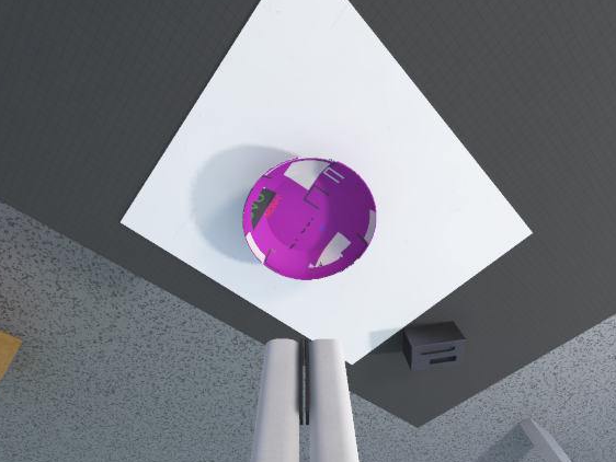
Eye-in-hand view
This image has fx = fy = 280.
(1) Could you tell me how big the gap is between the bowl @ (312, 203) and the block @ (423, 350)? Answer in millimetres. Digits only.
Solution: 164
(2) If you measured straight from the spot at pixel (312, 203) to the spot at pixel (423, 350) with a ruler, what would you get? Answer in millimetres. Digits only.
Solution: 262
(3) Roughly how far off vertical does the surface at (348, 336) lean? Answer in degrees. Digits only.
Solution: 90
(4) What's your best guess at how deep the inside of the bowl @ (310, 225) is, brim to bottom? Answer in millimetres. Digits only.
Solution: 28
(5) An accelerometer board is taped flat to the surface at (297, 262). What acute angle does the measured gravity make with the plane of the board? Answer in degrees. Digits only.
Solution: 47
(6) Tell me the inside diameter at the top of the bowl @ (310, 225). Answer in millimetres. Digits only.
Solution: 134
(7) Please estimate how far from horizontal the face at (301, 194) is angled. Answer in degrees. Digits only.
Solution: 0
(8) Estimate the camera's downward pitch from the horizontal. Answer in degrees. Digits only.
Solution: 64
